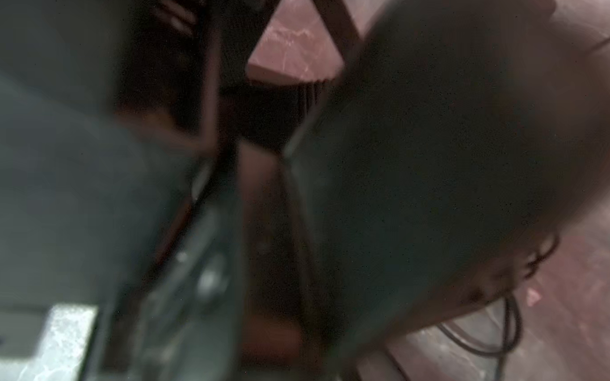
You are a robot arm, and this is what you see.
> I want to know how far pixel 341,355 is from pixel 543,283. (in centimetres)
11.9cm.
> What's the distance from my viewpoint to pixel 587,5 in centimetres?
15.1cm.
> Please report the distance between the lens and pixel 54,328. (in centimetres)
12.4cm.
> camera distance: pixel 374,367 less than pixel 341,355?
No.
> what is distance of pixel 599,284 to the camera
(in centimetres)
10.9cm.
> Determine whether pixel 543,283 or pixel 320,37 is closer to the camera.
Pixel 543,283.
